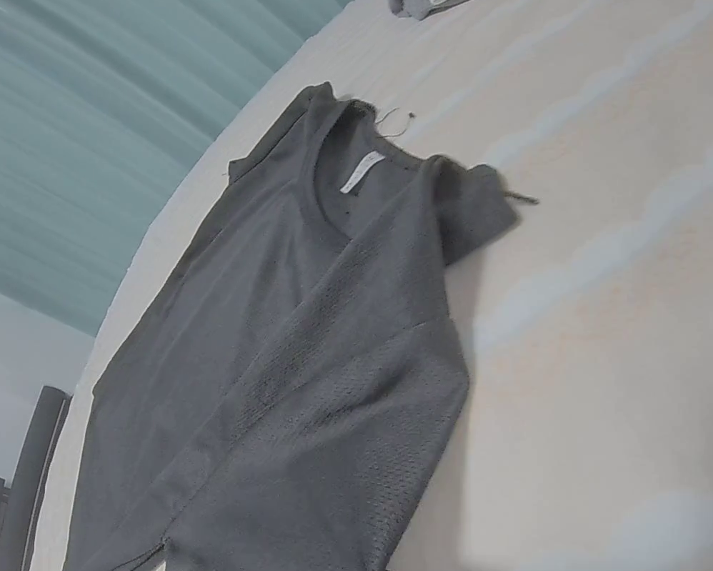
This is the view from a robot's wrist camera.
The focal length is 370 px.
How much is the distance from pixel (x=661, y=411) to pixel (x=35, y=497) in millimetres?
2543
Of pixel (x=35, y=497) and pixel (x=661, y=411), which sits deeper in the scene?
pixel (x=35, y=497)
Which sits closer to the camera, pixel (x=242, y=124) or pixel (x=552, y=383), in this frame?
pixel (x=552, y=383)
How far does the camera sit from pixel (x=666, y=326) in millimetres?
79
